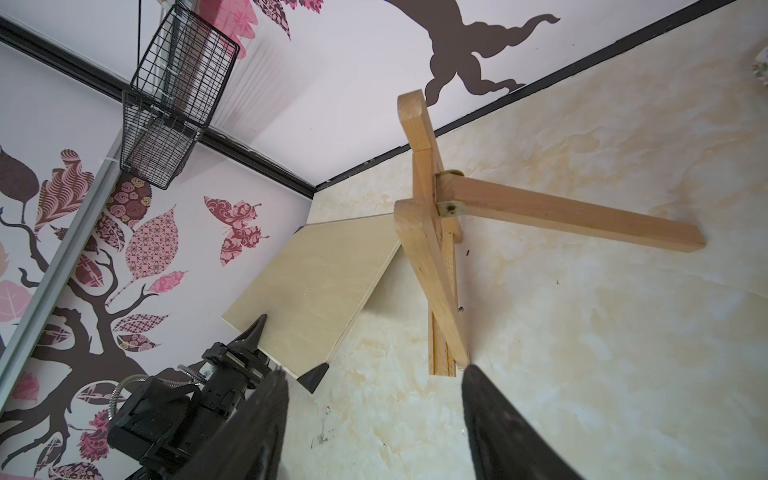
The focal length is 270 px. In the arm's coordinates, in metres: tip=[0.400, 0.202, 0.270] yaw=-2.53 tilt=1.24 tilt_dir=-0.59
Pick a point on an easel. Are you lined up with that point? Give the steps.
Easel: pixel (449, 195)
Going straight down, the gripper lands at: (585, 416)
Gap right in the picture: about 0.020 m, ignoring height (the point only appears left of the landing spot because of the viewpoint)
Gap up in the picture: about 0.097 m
Picture right, in the arm's axes = (cos(yaw), sin(yaw)) = (cos(-2.53), sin(-2.53)) = (-0.819, -0.574)
Picture up, in the arm's axes = (-sin(yaw), cos(yaw)) = (0.574, -0.819)
Move = gap right * picture right + gap up * picture up = 0.020 * (-0.819, -0.574) + 0.097 * (0.574, -0.819) = (0.039, -0.091) m
New position = tip + move = (0.400, 0.202) + (0.039, -0.091) = (0.439, 0.111) m
Length of the move = sqrt(0.039^2 + (-0.091)^2) = 0.099 m
Lined up (within 0.02 m)? 0.099 >= 0.02, so no
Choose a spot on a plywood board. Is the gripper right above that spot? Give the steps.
Plywood board: pixel (313, 289)
Going straight down, the gripper lands at: (585, 416)
Gap right in the picture: about -0.321 m
Gap up in the picture: about 0.183 m
Picture right, in the arm's axes = (cos(yaw), sin(yaw)) = (cos(-2.53), sin(-2.53)) = (-0.819, -0.574)
Picture up, in the arm's axes = (-sin(yaw), cos(yaw)) = (0.574, -0.819)
Move = gap right * picture right + gap up * picture up = -0.321 * (-0.819, -0.574) + 0.183 * (0.574, -0.819) = (0.368, 0.034) m
New position = tip + move = (0.400, 0.202) + (0.368, 0.034) = (0.768, 0.236) m
Length of the move = sqrt(0.368^2 + 0.034^2) = 0.370 m
Lined up (within 0.02 m)? 0.370 >= 0.02, so no
